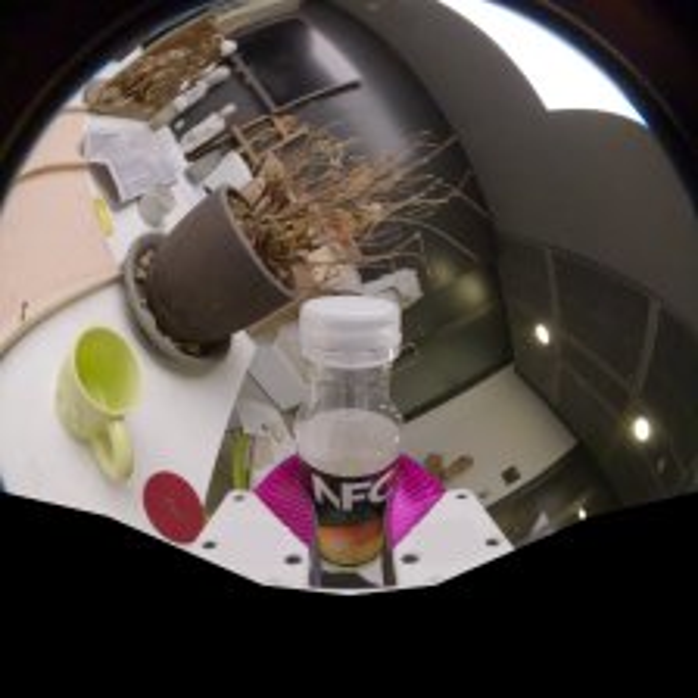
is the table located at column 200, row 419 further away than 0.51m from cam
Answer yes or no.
no
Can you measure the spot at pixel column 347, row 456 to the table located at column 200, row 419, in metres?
Looks like 0.354m.
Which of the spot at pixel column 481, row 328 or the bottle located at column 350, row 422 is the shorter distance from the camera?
Pretty sure it's the bottle located at column 350, row 422.
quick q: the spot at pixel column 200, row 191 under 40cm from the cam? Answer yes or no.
no
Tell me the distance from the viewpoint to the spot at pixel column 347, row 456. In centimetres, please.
9.3cm or so.
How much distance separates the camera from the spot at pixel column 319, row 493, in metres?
The depth is 0.099m.
